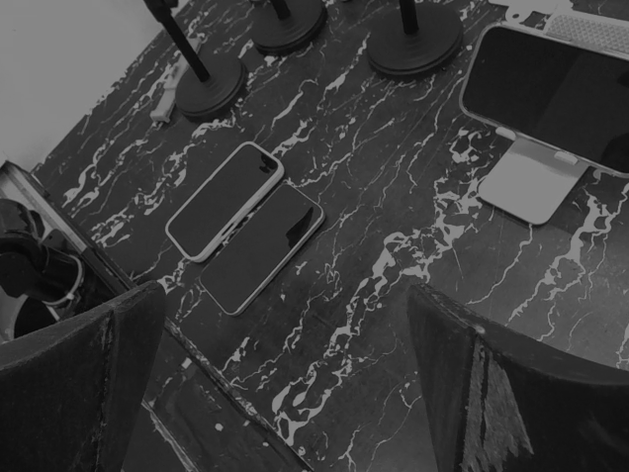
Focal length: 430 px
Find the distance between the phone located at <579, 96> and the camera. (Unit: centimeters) 31.4 cm
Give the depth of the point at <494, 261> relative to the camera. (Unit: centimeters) 37.6 cm
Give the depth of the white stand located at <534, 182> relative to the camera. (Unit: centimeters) 38.7 cm
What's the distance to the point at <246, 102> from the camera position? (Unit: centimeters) 57.4 cm
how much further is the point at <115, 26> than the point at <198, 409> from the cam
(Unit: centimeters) 31.3 cm
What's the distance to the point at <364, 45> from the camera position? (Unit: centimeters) 54.5 cm
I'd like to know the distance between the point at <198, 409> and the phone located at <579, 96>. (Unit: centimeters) 42.0 cm
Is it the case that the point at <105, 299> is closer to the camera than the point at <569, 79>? no
